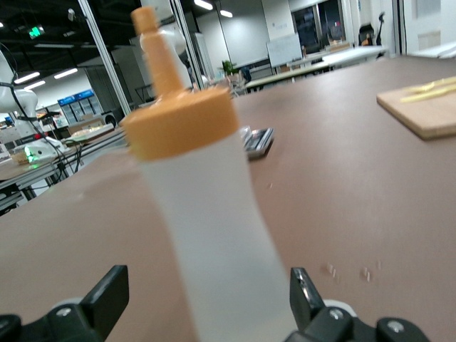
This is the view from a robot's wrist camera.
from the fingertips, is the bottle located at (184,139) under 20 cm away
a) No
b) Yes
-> b)
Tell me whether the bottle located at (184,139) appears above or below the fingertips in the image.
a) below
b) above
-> b)
